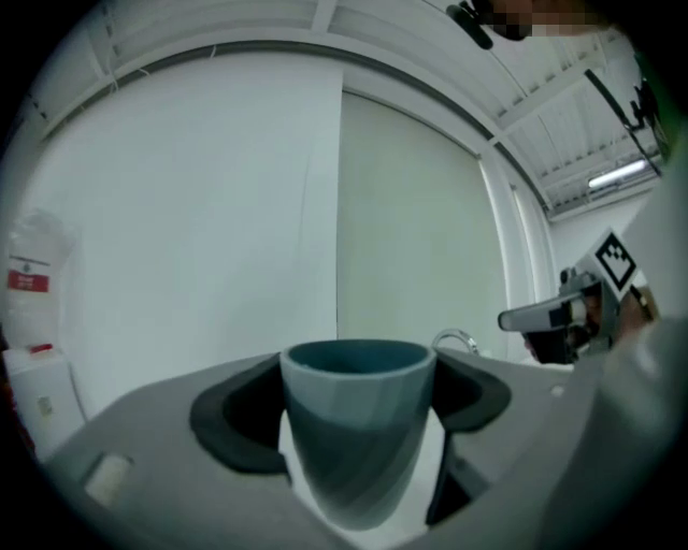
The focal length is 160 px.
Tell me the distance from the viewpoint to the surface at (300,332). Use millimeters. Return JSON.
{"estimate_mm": 375}
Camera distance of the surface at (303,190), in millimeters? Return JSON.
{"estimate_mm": 428}
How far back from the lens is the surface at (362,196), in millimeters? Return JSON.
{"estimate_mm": 675}
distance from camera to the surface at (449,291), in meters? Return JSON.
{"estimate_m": 0.781}
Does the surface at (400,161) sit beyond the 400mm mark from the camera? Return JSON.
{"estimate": true}
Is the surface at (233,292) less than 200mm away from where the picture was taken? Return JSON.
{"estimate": false}
